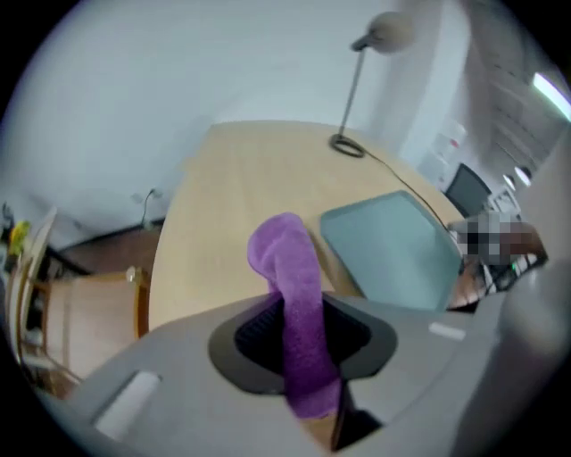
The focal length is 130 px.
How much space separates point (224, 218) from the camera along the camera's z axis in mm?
188

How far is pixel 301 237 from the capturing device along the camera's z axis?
10.9 centimetres

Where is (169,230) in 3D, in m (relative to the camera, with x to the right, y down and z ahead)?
(-0.176, 0.006, 0.160)

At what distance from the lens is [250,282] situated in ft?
0.452

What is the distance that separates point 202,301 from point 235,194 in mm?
174

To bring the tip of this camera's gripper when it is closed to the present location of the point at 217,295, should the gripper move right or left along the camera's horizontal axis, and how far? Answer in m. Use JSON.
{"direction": "left", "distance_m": 0.084}

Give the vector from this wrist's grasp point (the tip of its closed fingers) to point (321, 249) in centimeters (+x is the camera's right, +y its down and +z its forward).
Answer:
(3.6, -2.3, 6.6)

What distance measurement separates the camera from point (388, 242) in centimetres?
19.8

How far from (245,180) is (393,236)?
0.986 feet

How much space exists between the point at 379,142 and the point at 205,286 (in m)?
1.381

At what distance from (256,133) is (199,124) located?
15.28 inches

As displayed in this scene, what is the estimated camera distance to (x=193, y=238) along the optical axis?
0.524ft

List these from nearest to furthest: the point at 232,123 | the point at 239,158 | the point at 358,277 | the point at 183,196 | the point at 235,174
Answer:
the point at 358,277 < the point at 183,196 < the point at 235,174 < the point at 239,158 < the point at 232,123

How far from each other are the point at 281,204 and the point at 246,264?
0.114m

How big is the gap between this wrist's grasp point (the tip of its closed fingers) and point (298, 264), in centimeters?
2.7

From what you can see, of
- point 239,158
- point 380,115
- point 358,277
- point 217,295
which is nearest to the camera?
point 217,295

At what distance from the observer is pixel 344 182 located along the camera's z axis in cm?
29.5

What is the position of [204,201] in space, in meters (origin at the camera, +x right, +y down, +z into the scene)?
(-0.144, -0.044, 0.205)

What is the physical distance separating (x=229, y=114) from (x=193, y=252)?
754 mm

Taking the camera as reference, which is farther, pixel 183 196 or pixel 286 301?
pixel 183 196

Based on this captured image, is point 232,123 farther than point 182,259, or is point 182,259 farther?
point 232,123

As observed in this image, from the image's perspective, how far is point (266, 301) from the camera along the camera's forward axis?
0.088 m

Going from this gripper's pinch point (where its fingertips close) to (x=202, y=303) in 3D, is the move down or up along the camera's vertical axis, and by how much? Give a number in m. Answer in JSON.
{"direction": "down", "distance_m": 0.027}

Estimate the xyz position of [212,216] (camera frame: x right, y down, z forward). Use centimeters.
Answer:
(-11.6, -1.6, 18.7)

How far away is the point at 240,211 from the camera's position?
0.657ft

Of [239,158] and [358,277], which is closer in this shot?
[358,277]

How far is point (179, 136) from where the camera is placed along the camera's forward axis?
51.3 centimetres
